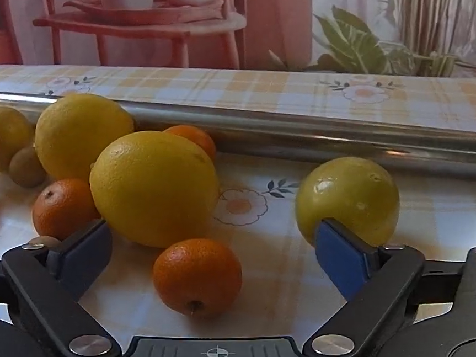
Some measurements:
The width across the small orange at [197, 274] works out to 3.5 cm.
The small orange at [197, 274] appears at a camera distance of 15.0 cm.
